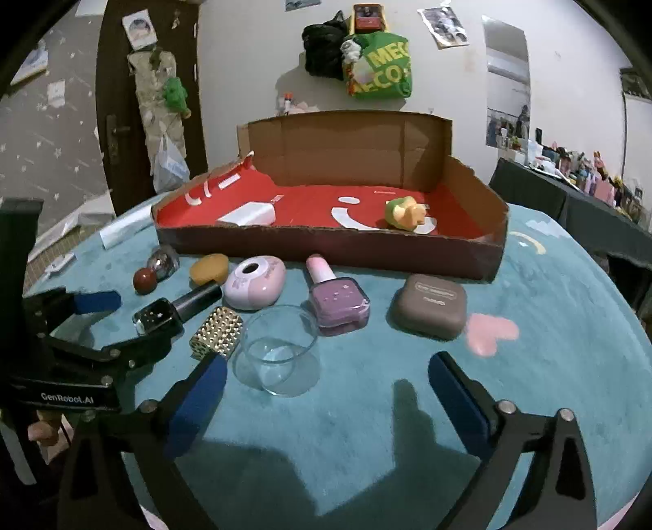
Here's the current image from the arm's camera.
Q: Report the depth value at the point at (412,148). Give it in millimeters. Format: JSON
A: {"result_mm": 351}
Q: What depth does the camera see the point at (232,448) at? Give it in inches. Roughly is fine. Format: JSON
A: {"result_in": 4}
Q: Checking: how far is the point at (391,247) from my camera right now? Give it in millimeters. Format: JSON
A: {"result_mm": 187}
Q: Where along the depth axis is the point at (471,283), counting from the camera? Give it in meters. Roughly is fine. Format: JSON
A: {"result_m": 0.19}
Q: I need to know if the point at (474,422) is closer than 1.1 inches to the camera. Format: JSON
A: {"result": false}
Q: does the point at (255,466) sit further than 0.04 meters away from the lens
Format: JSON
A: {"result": true}
